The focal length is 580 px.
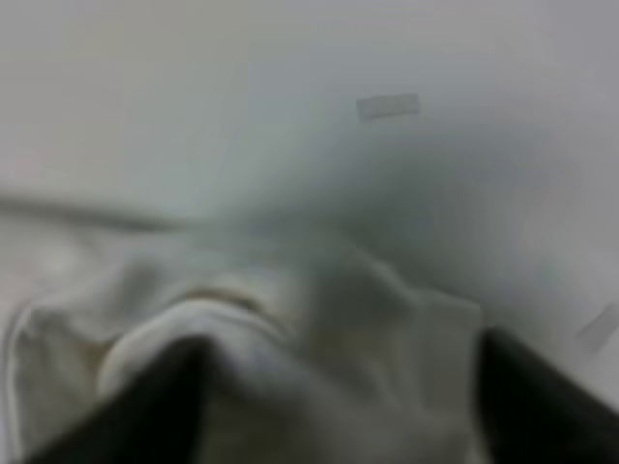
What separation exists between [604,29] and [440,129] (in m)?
0.12

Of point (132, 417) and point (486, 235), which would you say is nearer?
point (132, 417)

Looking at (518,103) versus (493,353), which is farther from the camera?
(518,103)

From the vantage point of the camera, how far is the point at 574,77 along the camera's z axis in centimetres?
29.4

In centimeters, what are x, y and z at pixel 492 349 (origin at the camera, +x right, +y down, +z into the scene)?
(3.4, 2.2, 11.3)

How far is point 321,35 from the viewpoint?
25.0cm

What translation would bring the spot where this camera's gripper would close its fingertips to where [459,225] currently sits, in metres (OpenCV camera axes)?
(0.061, -0.035, 0.137)

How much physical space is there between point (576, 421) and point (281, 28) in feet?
0.66

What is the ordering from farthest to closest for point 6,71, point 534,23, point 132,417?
1. point 534,23
2. point 6,71
3. point 132,417

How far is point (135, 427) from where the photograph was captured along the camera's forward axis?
0.09 m

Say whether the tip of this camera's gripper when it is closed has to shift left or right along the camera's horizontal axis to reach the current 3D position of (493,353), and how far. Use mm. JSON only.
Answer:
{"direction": "right", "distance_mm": 30}

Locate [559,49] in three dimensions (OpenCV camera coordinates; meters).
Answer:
(0.121, -0.092, 0.294)

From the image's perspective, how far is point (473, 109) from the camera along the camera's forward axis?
0.27 m

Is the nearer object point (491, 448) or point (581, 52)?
point (491, 448)

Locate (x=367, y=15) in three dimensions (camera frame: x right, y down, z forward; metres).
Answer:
(0.023, -0.097, 0.259)

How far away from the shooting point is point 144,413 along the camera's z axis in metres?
0.09

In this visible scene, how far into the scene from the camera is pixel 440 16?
27.3 cm

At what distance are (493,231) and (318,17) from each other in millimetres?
121

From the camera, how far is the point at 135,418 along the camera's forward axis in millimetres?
92

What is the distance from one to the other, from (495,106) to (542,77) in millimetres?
33

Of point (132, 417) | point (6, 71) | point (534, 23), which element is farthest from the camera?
point (534, 23)

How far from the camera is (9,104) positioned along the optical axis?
20.8cm

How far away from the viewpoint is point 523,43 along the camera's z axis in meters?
0.29

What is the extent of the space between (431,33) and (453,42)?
1.1 centimetres

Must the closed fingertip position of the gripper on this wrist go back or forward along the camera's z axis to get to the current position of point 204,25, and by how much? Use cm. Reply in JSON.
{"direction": "forward", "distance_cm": 11.4}

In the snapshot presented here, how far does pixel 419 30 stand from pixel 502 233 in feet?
0.33

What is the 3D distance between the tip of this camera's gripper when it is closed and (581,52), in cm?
25.0
